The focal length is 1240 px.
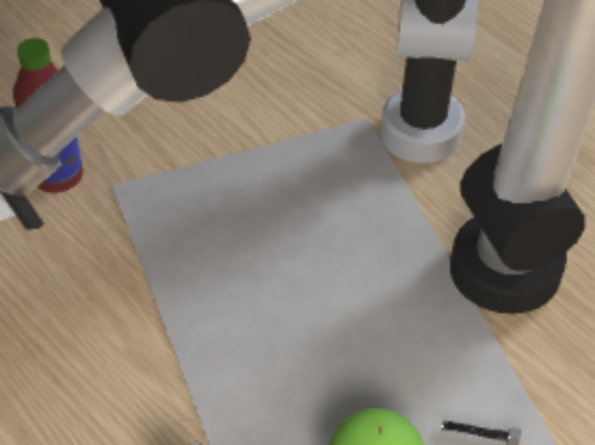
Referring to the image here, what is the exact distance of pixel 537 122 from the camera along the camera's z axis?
1021mm

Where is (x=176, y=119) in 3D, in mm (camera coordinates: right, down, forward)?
(-130, -110, 1336)

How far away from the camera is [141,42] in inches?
29.98

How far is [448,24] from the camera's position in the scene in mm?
1177

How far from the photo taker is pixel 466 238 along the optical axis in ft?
3.888

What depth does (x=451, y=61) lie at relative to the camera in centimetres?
122.0

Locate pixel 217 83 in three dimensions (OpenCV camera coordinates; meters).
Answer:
(-0.052, -0.090, 0.810)

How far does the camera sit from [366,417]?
3.314 feet

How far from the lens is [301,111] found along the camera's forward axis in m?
1.347

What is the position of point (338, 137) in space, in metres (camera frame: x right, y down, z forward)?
(0.042, -0.089, 1.319)

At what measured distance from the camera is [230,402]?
43.27 inches

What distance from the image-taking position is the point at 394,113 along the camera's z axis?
1294 millimetres

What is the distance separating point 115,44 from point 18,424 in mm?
434
